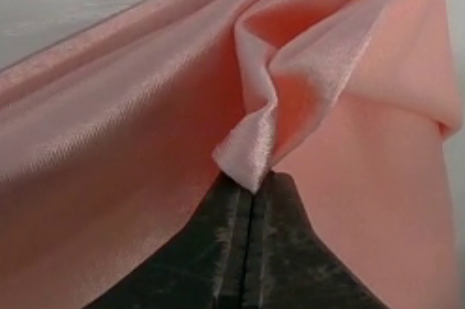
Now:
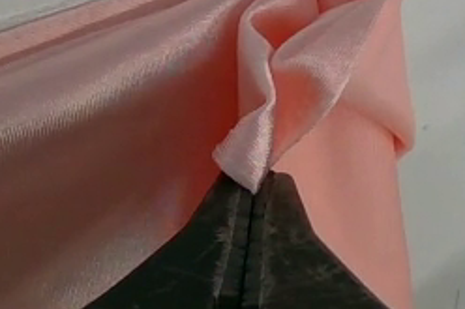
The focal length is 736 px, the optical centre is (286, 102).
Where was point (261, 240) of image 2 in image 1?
on the gripper
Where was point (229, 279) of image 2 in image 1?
on the gripper
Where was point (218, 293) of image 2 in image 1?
on the gripper
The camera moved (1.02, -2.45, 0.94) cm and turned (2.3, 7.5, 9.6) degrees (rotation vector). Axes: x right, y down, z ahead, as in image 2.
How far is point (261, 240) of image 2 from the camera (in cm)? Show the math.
Match in image 1: it moves with the camera, so can't triangulate
Depth by eye ≈ 10.1 cm
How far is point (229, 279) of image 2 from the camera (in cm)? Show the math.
Match in image 1: it moves with the camera, so can't triangulate
Depth by eye ≈ 8.8 cm
